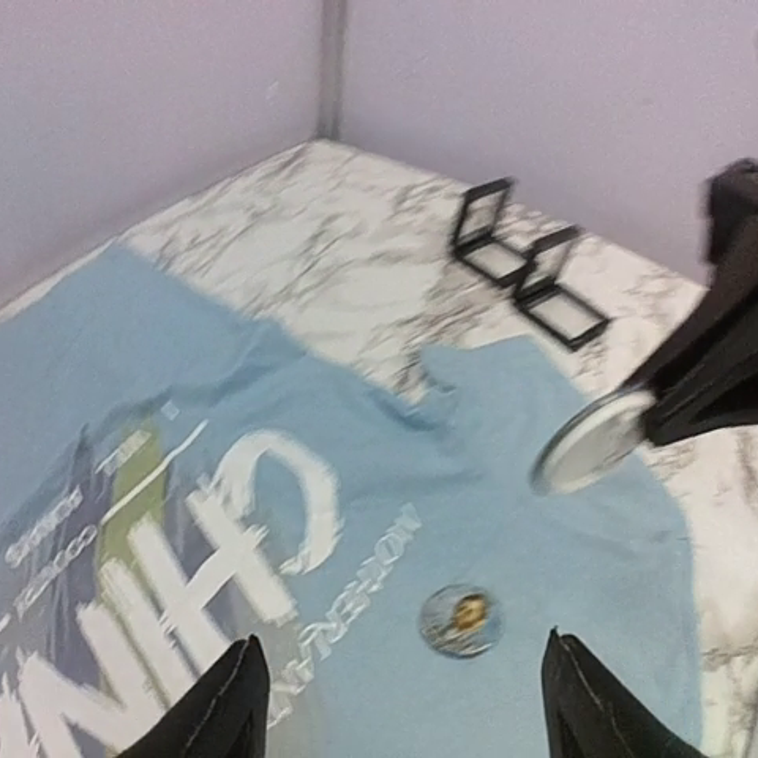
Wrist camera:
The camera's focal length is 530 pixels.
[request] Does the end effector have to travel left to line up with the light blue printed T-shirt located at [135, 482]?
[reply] Yep.
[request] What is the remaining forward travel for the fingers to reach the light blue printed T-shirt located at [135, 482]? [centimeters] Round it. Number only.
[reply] 20
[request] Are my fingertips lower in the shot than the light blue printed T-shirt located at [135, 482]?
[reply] Yep.
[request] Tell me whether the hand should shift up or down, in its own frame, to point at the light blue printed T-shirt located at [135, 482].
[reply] down
